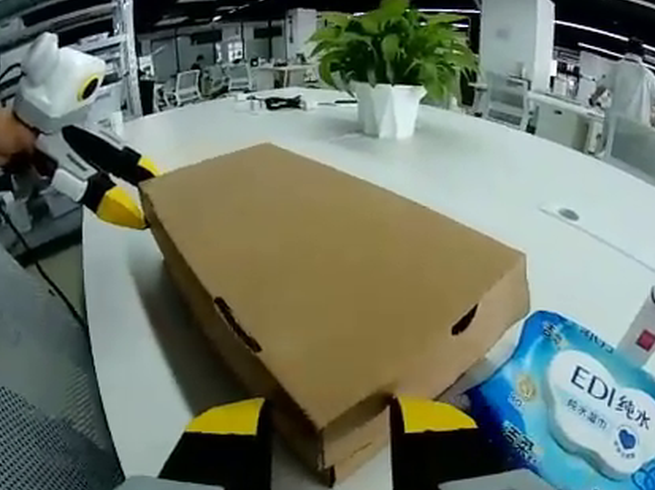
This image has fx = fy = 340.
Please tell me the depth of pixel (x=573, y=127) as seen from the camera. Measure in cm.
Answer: 230.1
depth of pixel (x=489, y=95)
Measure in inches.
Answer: 115.5
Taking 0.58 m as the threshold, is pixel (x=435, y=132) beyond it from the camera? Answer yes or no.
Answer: yes
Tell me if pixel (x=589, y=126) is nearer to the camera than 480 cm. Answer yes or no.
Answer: yes
